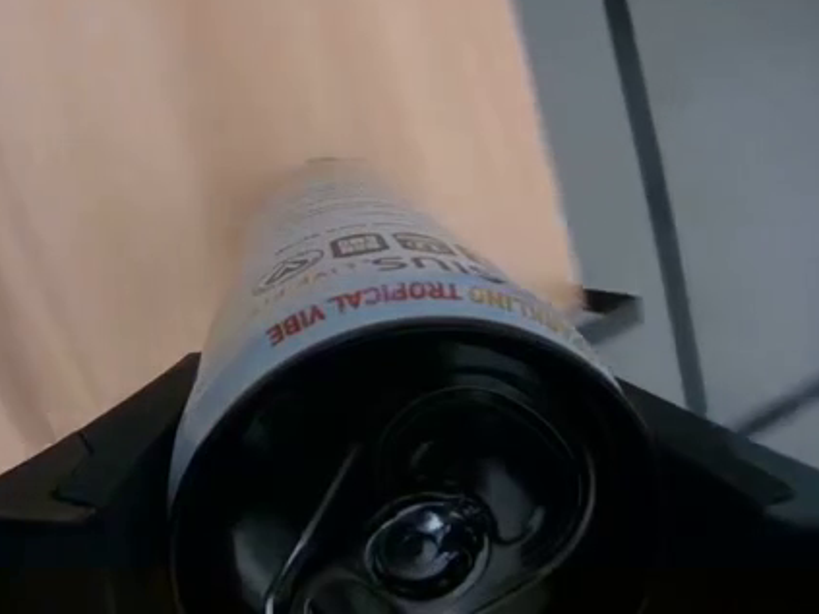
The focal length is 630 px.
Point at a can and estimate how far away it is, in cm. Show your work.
Position in the image: (409, 471)
Opposite edges: (193, 387), (615, 385)
Size in pixels = √((615 − 193)² + (387 − 385)²) = 422 px
Physical size ≈ 5.0 cm
Distance = focal length × physical size ÷ size in pixels = 630 × 5.0 ÷ 422 = 7.5 cm
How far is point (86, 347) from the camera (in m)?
0.352
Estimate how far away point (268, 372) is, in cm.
7.1
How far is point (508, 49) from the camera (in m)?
0.258
